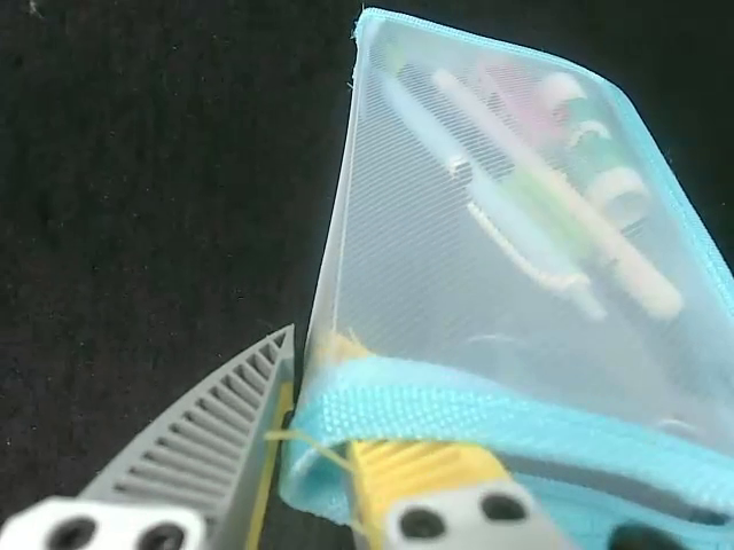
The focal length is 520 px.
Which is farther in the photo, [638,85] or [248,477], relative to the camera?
[638,85]

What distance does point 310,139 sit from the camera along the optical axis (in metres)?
0.252

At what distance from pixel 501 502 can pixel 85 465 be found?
0.237m

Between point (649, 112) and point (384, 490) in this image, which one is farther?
point (649, 112)

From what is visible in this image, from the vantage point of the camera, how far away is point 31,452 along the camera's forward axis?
0.820 ft

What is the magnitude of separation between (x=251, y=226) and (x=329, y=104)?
70 millimetres

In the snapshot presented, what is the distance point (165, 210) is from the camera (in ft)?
0.831

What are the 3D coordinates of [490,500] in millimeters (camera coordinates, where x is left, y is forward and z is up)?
(-20, 76, -34)

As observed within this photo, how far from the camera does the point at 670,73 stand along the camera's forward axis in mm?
258

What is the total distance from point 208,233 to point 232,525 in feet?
0.618

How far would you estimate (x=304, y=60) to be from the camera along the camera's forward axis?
251mm

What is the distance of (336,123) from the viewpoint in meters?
0.251

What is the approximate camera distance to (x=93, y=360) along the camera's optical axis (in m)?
0.254

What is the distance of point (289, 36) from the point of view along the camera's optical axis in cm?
25.0

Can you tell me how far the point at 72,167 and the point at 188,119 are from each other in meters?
0.060

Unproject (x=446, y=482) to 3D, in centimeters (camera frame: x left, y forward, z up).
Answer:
(-1.4, 8.2, -3.4)
